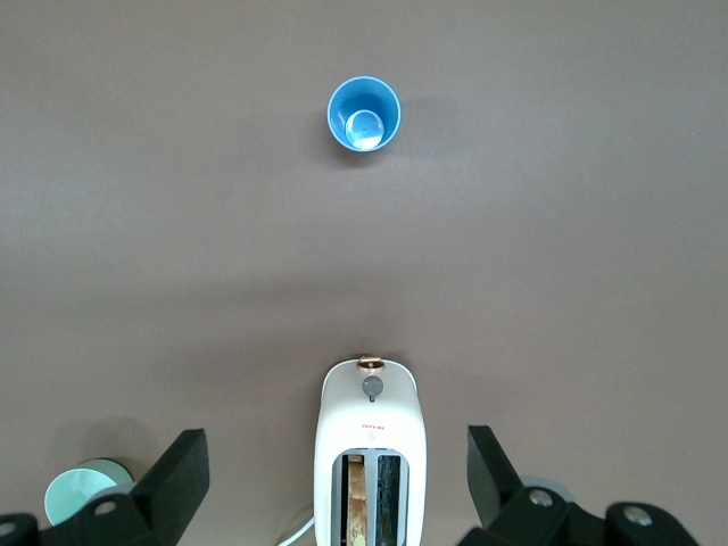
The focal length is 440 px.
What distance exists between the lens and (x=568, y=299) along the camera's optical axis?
0.636 m

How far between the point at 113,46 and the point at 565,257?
0.689 metres

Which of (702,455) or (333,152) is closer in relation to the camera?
(333,152)

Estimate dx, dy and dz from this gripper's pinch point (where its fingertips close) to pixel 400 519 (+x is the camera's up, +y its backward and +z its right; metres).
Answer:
(-0.212, -0.321, 0.049)

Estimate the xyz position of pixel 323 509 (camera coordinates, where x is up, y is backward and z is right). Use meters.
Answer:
(-0.258, -0.481, -0.048)

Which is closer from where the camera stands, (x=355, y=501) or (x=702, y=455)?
(x=355, y=501)

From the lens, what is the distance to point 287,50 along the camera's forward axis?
58.7 centimetres

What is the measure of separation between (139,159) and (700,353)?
2.820 feet

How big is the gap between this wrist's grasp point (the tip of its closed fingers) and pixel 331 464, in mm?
343

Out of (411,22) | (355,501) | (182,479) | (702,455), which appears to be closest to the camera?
(182,479)

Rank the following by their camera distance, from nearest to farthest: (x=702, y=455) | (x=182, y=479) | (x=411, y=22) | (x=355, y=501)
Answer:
(x=182, y=479)
(x=355, y=501)
(x=411, y=22)
(x=702, y=455)

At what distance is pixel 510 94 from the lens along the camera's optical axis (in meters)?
0.593

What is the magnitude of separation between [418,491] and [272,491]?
1.032ft

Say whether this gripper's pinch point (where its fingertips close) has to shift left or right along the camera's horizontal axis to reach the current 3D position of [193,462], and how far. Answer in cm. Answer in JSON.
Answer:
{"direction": "left", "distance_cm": 4.4}

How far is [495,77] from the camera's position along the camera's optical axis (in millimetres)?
590

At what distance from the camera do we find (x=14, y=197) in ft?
2.032

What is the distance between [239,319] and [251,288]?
0.050 meters

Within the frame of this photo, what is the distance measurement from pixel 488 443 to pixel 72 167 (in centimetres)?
68.9

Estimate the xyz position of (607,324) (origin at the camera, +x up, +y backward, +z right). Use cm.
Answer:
(-7.3, -64.2, 35.4)

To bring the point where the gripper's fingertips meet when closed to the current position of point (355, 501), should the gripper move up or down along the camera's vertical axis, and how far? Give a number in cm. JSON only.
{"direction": "down", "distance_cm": 18.5}

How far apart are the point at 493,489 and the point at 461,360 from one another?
0.552 metres

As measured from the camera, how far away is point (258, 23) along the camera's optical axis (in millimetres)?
582

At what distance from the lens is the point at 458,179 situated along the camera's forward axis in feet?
2.008

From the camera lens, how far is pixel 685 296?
0.633 m

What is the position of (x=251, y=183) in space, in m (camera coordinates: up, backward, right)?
(0.127, -0.615, -0.161)

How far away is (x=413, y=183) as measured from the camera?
613 mm
